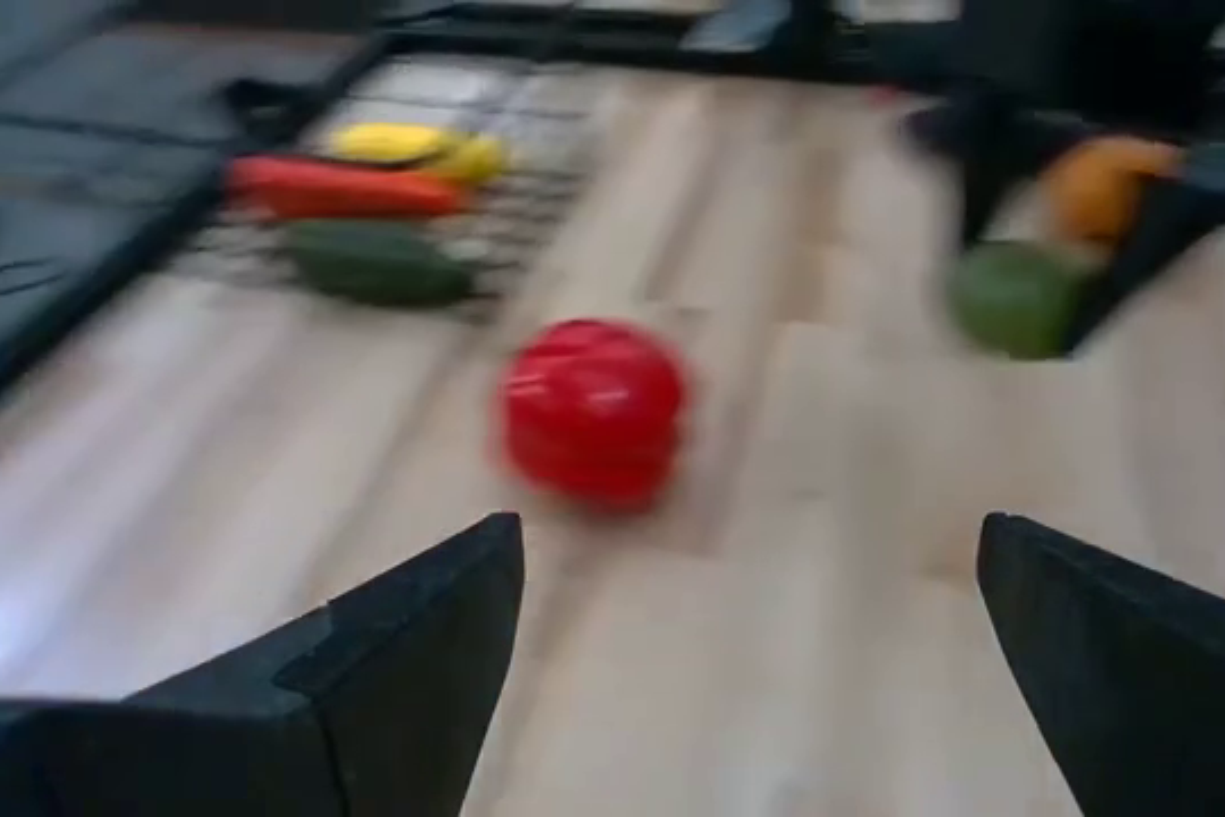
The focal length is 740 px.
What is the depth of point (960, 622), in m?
0.296
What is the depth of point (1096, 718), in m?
0.080
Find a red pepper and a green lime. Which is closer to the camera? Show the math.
Red pepper: at (595, 393), depth ≈ 29.8 cm
Green lime: at (1017, 280), depth ≈ 26.7 cm
Compare the depths: 26.7 < 29.8
Closer: green lime
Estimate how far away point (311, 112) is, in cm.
57.8
